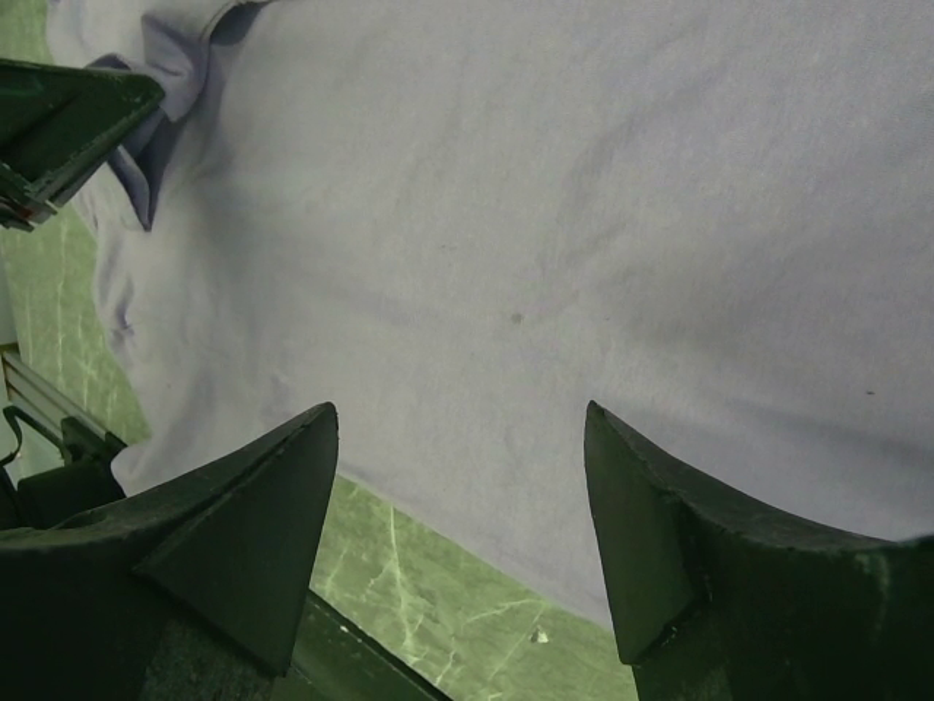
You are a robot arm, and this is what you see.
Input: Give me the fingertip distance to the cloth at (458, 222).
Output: The fingertips are 0.104 m from the cloth at (458, 222).
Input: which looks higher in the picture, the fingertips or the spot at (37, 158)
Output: The spot at (37, 158) is higher in the picture.
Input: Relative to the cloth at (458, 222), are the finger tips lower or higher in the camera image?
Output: In the camera image, the finger tips appear lower than the cloth at (458, 222).
